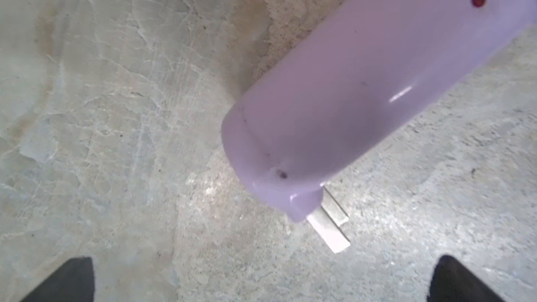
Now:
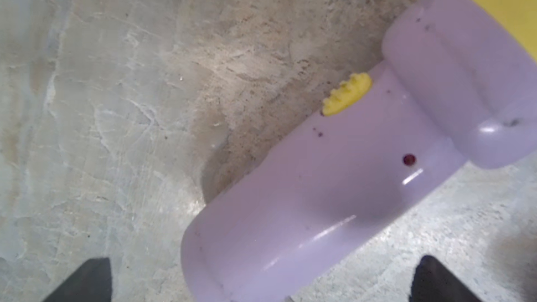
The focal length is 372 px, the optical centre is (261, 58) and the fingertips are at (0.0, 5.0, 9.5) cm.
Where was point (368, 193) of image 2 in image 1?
[433, 41]
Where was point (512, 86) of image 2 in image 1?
out of view
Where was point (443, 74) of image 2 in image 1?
out of view
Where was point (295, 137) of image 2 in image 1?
[350, 1]
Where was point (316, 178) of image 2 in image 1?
[377, 32]
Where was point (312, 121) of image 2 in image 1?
out of view
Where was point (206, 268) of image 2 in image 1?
[252, 138]
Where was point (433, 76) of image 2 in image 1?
out of view
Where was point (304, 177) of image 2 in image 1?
[363, 33]
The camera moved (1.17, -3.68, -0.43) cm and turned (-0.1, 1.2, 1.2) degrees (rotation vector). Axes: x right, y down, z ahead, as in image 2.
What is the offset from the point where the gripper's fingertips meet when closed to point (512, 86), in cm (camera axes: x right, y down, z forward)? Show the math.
Same point in image 1: out of view, so can't triangulate
Depth: about 8.2 cm
Right of the camera = (x - centre x) * depth / focal length = (512 - 261) * 8.2 / 372 = 5.5 cm
Down from the camera = (y - centre y) * depth / focal length = (86 - 58) * 8.2 / 372 = 0.6 cm
From the fingertips = (right, down, depth) - fingertips = (5.5, 0.6, 8.2) - (0.0, 5.0, 9.5) = (5.5, -4.4, -1.3) cm
Is that point where the fingertips would close? no
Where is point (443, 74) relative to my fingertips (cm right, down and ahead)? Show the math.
Same point in image 1: out of view, so can't triangulate
Depth: about 8.8 cm
Right of the camera = (x - centre x) * depth / focal length = (443 - 261) * 8.8 / 372 = 4.3 cm
Down from the camera = (y - centre y) * depth / focal length = (74 - 58) * 8.8 / 372 = 0.4 cm
From the fingertips = (right, down, depth) - fingertips = (4.3, 0.4, 8.8) - (0.0, 5.0, 9.5) = (4.3, -4.6, -0.7) cm
Is that point where the fingertips would close? no
